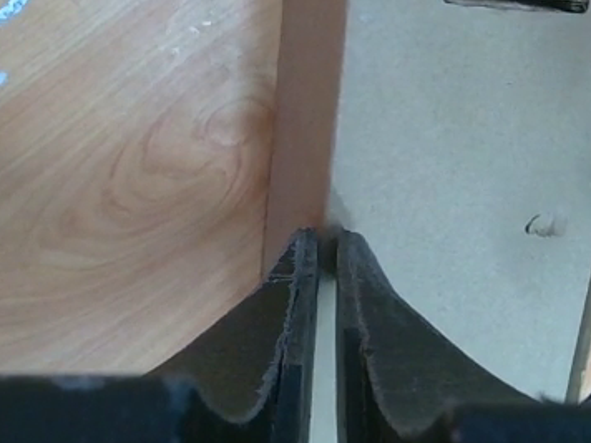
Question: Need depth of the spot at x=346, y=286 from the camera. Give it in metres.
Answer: 0.115 metres

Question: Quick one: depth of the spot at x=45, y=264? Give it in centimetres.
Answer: 15.0 centimetres

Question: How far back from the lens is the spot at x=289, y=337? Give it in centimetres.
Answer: 9.4 centimetres

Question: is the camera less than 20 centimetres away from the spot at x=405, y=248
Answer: yes

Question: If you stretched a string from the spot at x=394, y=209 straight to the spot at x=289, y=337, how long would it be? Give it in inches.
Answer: 2.5 inches

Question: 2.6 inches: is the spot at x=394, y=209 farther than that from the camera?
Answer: yes

